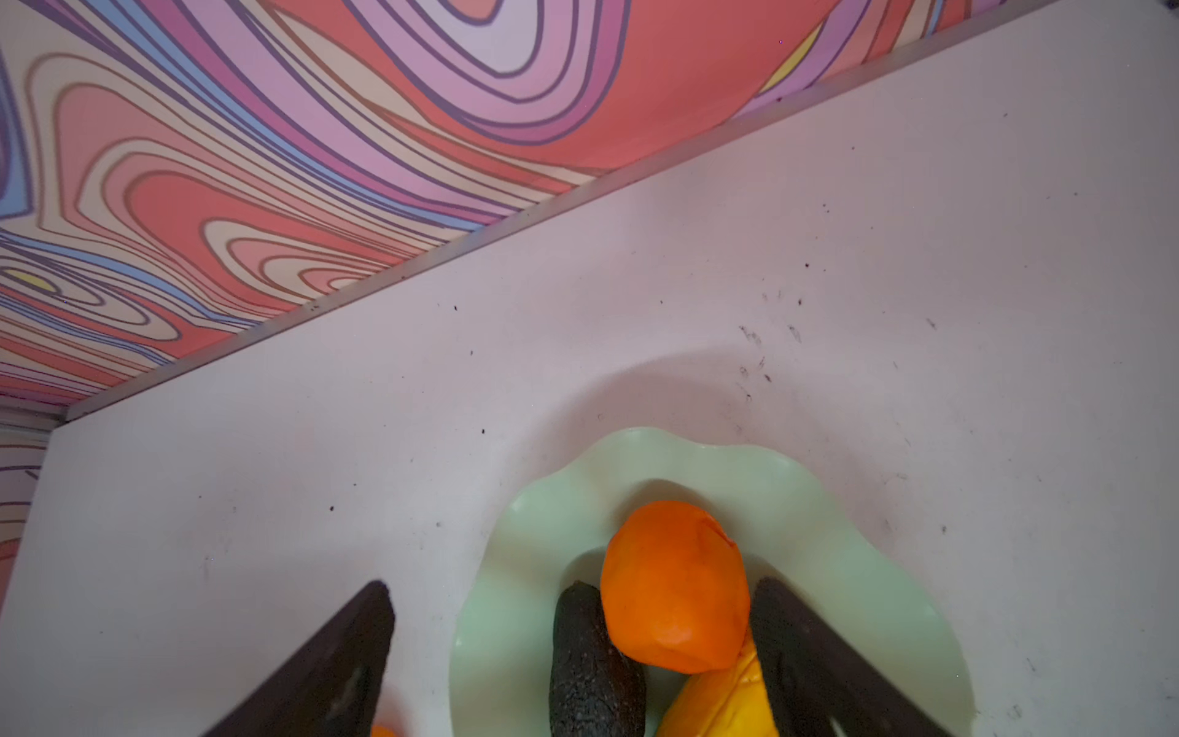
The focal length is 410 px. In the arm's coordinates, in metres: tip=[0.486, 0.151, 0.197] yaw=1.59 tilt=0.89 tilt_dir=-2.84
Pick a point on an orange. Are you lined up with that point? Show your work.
Orange: pixel (673, 572)
Where the gripper would land if it went straight down: (641, 568)
Offset right in the picture ≈ 0.014 m
Offset up in the picture ≈ -0.001 m
Picture right, in the arm's axes = (cos(yaw), sin(yaw)) = (cos(1.59), sin(1.59)) = (-0.019, 1.000)
Picture up, in the arm's axes = (-sin(yaw), cos(yaw)) = (-1.000, -0.019)
Move = offset right × picture right + offset up × picture up = 0.014 × (-0.019, 1.000) + (-0.001) × (-1.000, -0.019) = (0.001, 0.014) m
Target = tip + move = (0.486, 0.151) + (0.001, 0.014) = (0.487, 0.165) m
Distance to move = √(0.001² + 0.014²) = 0.014 m
Lined up (within 0.02 m)? 0.014 < 0.02, so yes
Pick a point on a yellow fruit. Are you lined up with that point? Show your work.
Yellow fruit: pixel (722, 702)
Where the gripper would land if it went straight down: (641, 568)
Offset right in the picture ≈ 0.029 m
Offset up in the picture ≈ -0.055 m
Picture right, in the arm's axes = (cos(yaw), sin(yaw)) = (cos(1.59), sin(1.59)) = (-0.019, 1.000)
Picture up, in the arm's axes = (-sin(yaw), cos(yaw)) = (-1.000, -0.019)
Move = offset right × picture right + offset up × picture up = 0.029 × (-0.019, 1.000) + (-0.055) × (-1.000, -0.019) = (0.054, 0.030) m
Target = tip + move = (0.486, 0.151) + (0.054, 0.030) = (0.540, 0.181) m
Distance to move = √(0.054² + 0.030²) = 0.062 m
Lined up (within 0.02 m)? 0.062 ≥ 0.02, so no
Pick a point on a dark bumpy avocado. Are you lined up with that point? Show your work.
Dark bumpy avocado: pixel (595, 682)
Where the gripper would land if it went straight down: (641, 568)
Offset right in the picture ≈ -0.031 m
Offset up in the picture ≈ -0.050 m
Picture right, in the arm's axes = (cos(yaw), sin(yaw)) = (cos(1.59), sin(1.59)) = (-0.019, 1.000)
Picture up, in the arm's axes = (-sin(yaw), cos(yaw)) = (-1.000, -0.019)
Move = offset right × picture right + offset up × picture up = -0.031 × (-0.019, 1.000) + (-0.050) × (-1.000, -0.019) = (0.051, -0.030) m
Target = tip + move = (0.486, 0.151) + (0.051, -0.030) = (0.537, 0.121) m
Distance to move = √(0.051² + (-0.030)²) = 0.059 m
Lined up (within 0.02 m)? 0.059 ≥ 0.02, so no
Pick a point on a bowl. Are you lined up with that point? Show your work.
Bowl: pixel (800, 541)
Where the gripper would land if it went straight down: (641, 568)
Offset right in the picture ≈ 0.074 m
Offset up in the picture ≈ 0.010 m
Picture right, in the arm's axes = (cos(yaw), sin(yaw)) = (cos(1.59), sin(1.59)) = (-0.019, 1.000)
Picture up, in the arm's axes = (-sin(yaw), cos(yaw)) = (-1.000, -0.019)
Move = offset right × picture right + offset up × picture up = 0.074 × (-0.019, 1.000) + 0.010 × (-1.000, -0.019) = (-0.011, 0.074) m
Target = tip + move = (0.486, 0.151) + (-0.011, 0.074) = (0.475, 0.225) m
Distance to move = √((-0.011)² + 0.074²) = 0.075 m
Lined up (within 0.02 m)? 0.075 ≥ 0.02, so no
